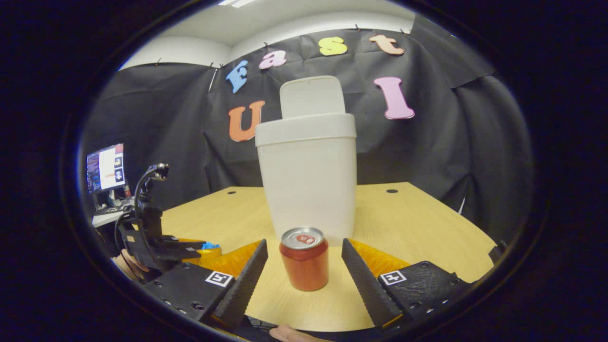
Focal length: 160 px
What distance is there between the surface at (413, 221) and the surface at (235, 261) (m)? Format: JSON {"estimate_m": 0.439}
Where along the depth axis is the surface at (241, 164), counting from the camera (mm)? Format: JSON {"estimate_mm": 988}
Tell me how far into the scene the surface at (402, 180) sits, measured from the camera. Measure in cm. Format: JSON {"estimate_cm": 72.4}
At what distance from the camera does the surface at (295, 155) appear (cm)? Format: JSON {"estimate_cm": 27.0}
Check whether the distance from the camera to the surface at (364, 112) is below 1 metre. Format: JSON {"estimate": true}
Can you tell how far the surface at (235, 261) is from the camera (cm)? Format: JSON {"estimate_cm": 9.1}
